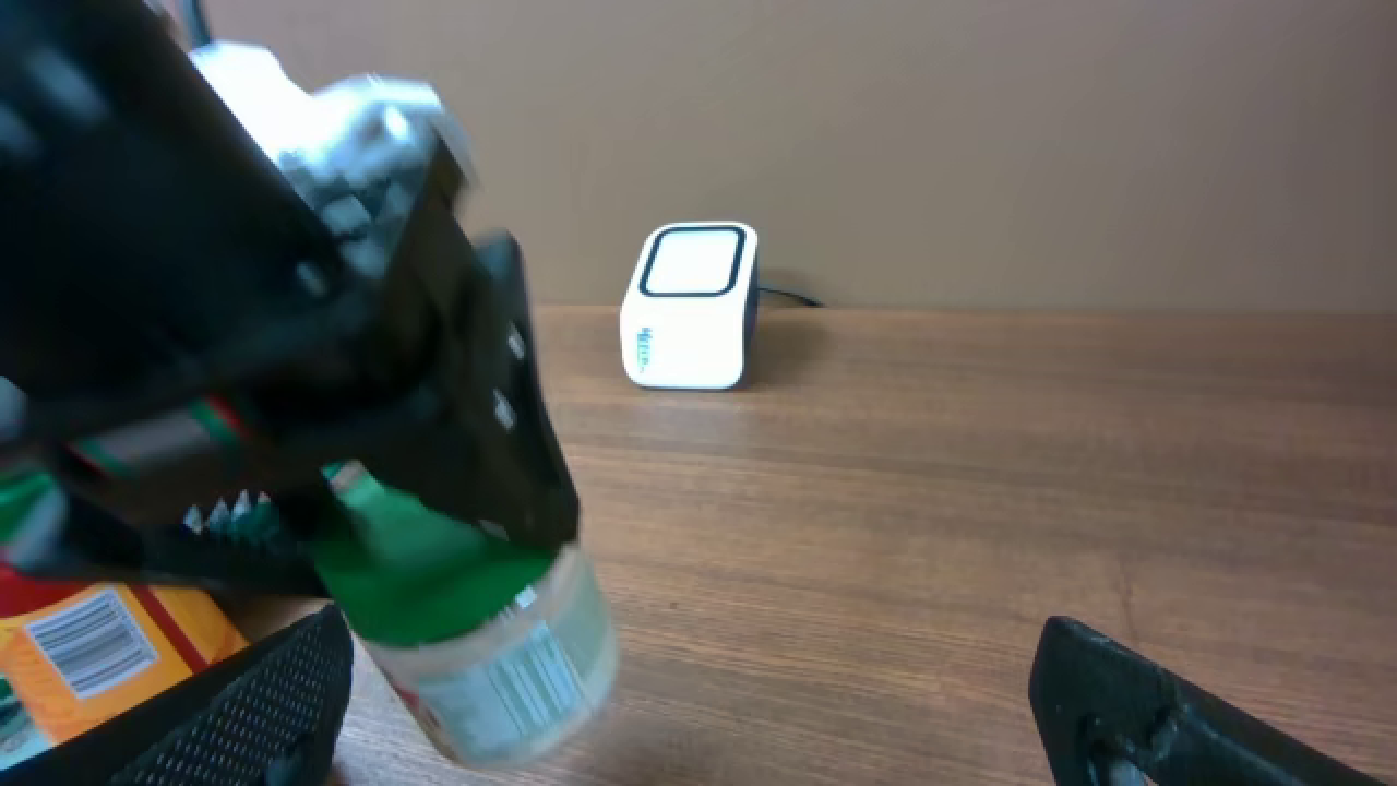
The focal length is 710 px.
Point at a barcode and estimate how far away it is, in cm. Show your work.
Pixel: (94, 645)
Edges: (70, 608), (116, 682)
Span in the image = sqrt((116 - 70)^2 + (682 - 608)^2) = 87 px
Actual span ≈ 3.0 cm
Distance = focal length * actual span / span in the image = 710 * 3.0 / 87 = 24.5 cm
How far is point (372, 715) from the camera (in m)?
0.296
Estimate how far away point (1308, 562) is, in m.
0.320
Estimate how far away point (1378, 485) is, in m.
0.361
